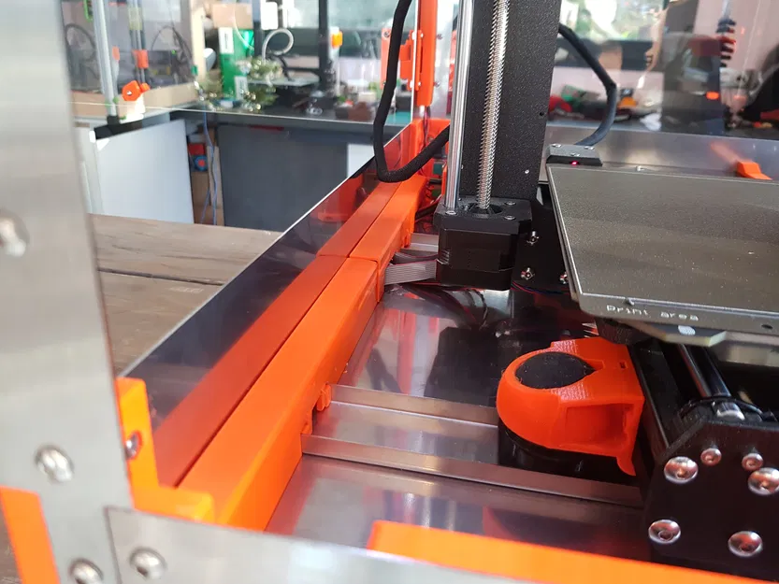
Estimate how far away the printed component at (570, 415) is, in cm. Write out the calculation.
Endpoints: (495, 405), (644, 405)
Actual size ≈ 6.2 cm
Size in pixels = 644 - 495 = 149 px
Focal length ≈ 580 px
Depth = focal length * actual size / size in pixels = 580 * 6.2 / 149 = 24.1 cm
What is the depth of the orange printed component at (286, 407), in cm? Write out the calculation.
Endpoints: (378, 284), (214, 512)
Actual size ≈ 13.5 cm
Size in pixels = sqrt((378 - 214)^2 + (512 - 284)^2) = 281 px
Depth = focal length * actual size / size in pixels = 580 * 13.5 / 281 = 27.9 cm
